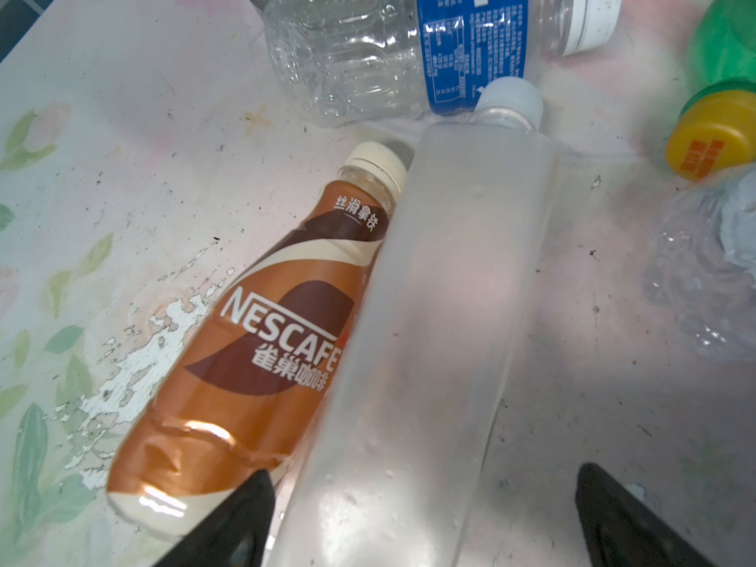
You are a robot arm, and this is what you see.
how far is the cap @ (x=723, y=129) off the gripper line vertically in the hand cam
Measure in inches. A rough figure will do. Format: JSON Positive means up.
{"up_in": 3}

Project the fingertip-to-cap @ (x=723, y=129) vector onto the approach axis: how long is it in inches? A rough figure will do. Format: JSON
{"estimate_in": 3}

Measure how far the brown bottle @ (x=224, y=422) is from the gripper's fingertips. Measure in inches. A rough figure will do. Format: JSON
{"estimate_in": 3}

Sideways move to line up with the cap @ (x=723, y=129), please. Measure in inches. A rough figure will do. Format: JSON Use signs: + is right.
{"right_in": 4}

